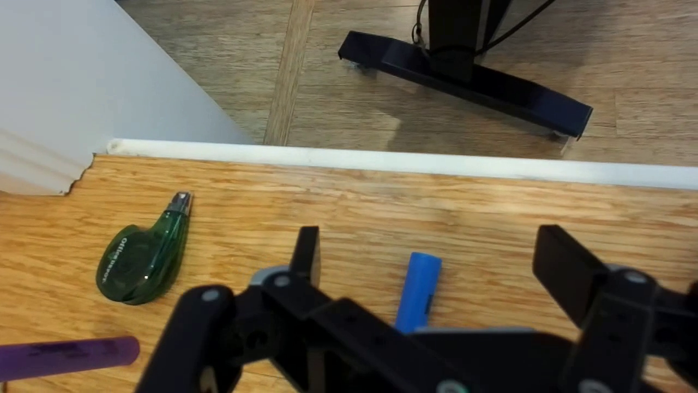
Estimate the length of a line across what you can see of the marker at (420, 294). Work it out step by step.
Physical size ≈ 1.7 cm
Edge pixels: (402, 290), (432, 297)
Apparent size = √((432 − 402)² + (297 − 290)²) = 31 px
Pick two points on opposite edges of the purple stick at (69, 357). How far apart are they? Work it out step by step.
Physical size ≈ 1.7 cm
Edge pixels: (68, 341), (70, 372)
Apparent size = √((70 − 68)² + (372 − 341)²) = 31 px
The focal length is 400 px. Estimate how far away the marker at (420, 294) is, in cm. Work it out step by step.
Depth = focal length × physical size ÷ apparent size = 400 × 1.7 ÷ 31 = 21.9 cm
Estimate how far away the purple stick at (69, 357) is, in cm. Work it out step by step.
Depth = focal length × physical size ÷ apparent size = 400 × 1.7 ÷ 31 = 21.9 cm
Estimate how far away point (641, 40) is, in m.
1.017
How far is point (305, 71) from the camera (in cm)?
120.8
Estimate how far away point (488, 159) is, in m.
0.263
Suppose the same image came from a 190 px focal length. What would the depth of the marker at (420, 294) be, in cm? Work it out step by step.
Depth = focal length × physical size ÷ apparent size = 190 × 1.7 ÷ 31 = 10.4 cm
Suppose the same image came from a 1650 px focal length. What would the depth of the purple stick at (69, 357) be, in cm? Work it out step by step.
Depth = focal length × physical size ÷ apparent size = 1650 × 1.7 ÷ 31 = 90.5 cm
